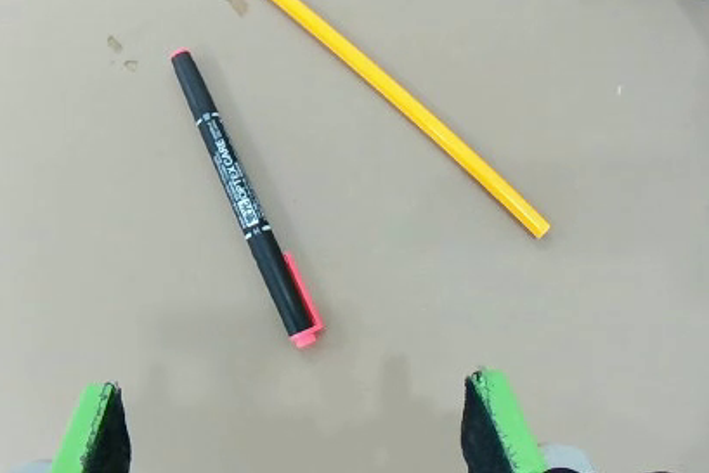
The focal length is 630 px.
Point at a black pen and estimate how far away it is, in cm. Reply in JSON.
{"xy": [286, 290], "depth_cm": 24.0}
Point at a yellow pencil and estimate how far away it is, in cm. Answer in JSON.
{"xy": [311, 21], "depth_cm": 25.5}
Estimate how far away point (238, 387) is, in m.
0.249
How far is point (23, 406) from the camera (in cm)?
26.2
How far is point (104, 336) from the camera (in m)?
0.259
